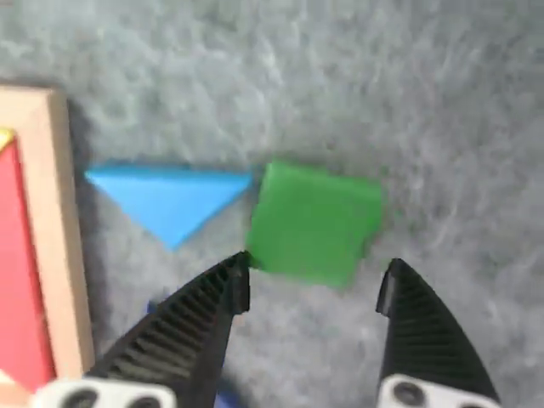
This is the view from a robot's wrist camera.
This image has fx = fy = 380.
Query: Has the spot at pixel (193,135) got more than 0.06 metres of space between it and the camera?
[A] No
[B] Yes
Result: B
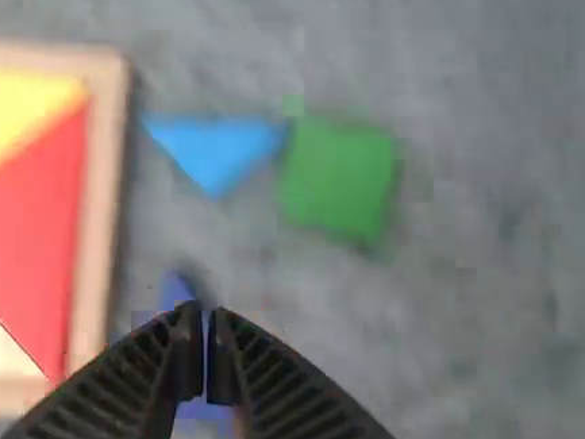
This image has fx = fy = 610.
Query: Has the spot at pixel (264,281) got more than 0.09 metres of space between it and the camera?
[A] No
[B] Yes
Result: B
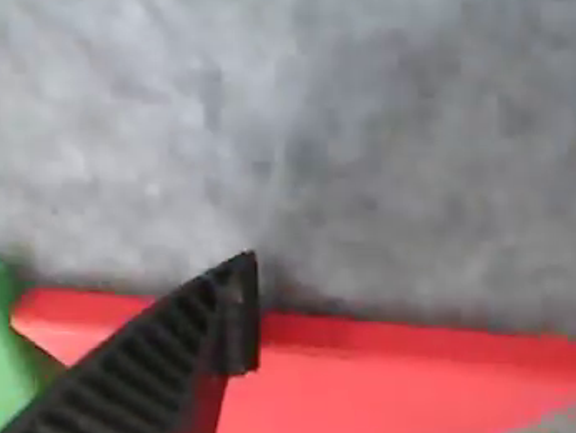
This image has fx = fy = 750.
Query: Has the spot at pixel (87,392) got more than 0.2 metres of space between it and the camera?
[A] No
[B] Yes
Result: A
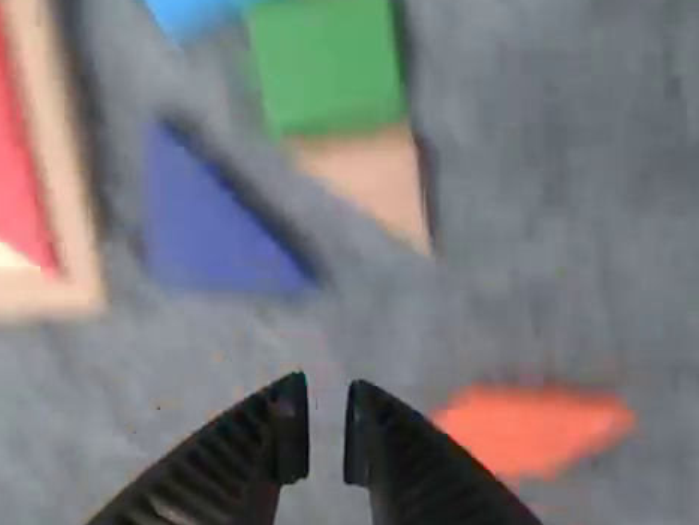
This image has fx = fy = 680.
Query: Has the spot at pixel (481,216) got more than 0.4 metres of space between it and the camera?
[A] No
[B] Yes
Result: A
